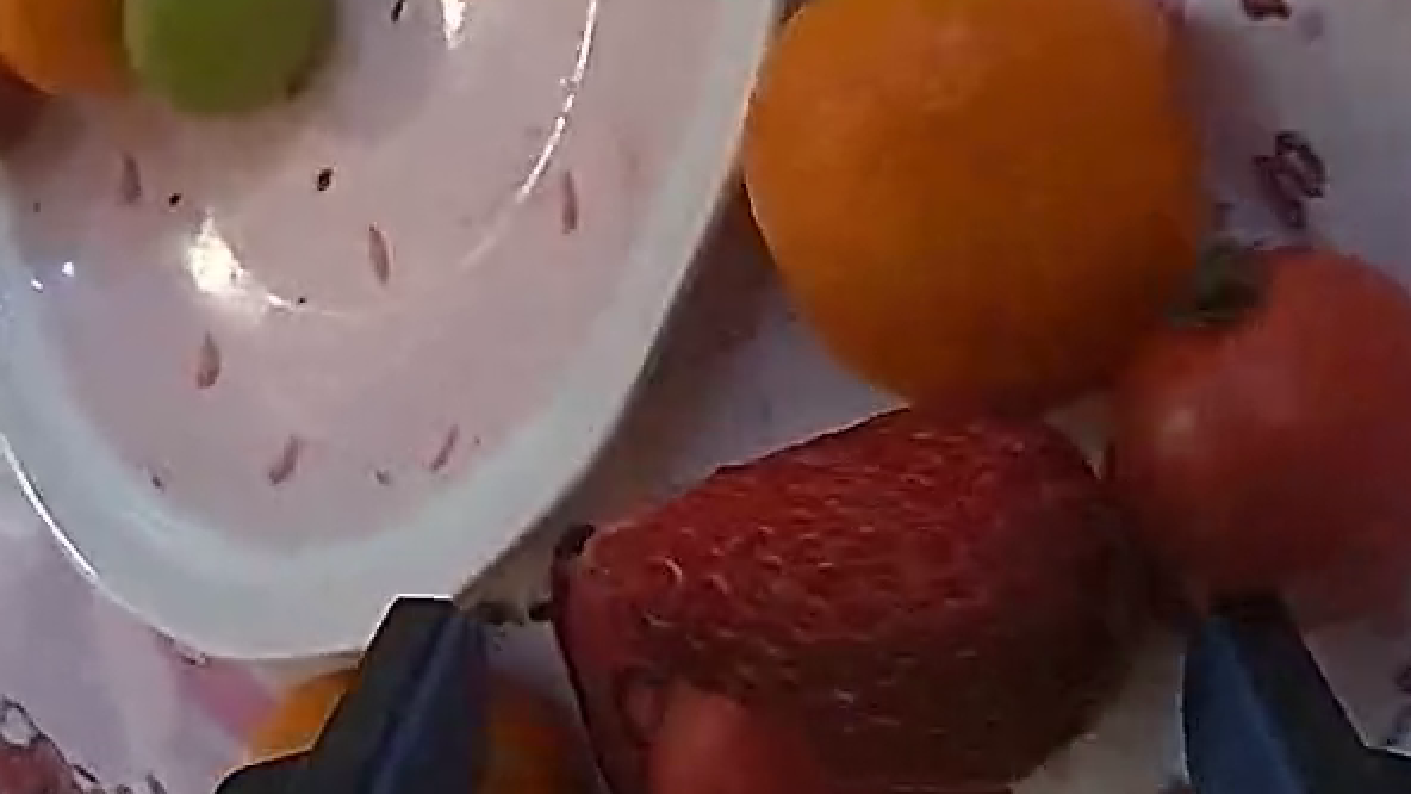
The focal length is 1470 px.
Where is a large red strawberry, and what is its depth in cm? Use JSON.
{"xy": [923, 587], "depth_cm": 10.9}
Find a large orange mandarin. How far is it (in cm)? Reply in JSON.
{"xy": [978, 189], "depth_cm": 11.7}
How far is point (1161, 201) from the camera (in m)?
0.119
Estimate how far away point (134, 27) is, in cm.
20.1
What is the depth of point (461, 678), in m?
0.110
